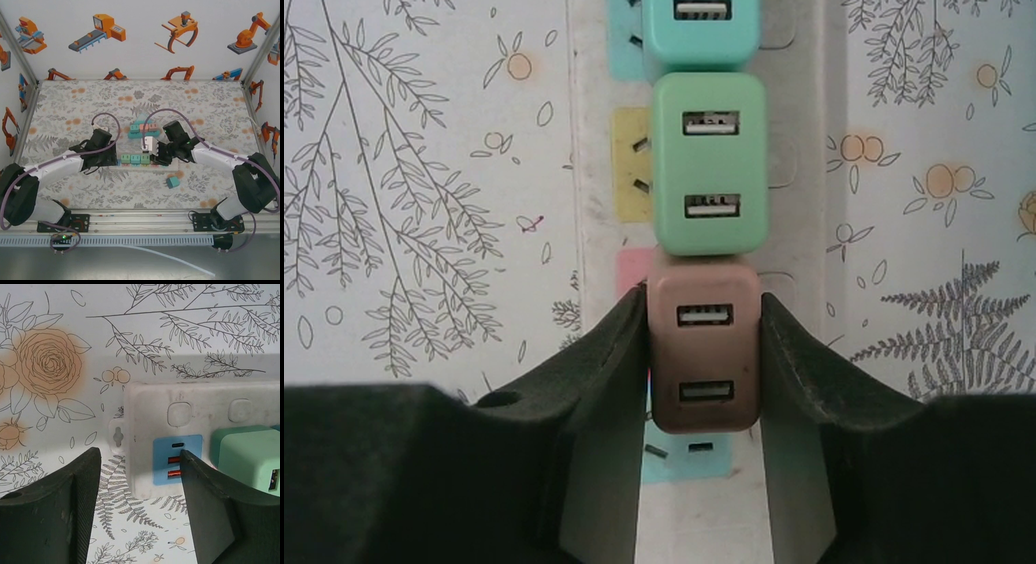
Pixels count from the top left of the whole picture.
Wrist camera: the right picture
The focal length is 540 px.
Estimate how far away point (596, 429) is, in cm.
6.4
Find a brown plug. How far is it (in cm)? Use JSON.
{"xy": [704, 346], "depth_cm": 12.2}
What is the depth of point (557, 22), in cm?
18.2
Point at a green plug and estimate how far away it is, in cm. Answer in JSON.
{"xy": [708, 164], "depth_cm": 11.7}
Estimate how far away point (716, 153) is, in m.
0.117
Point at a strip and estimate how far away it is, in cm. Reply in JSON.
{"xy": [811, 182], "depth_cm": 19.5}
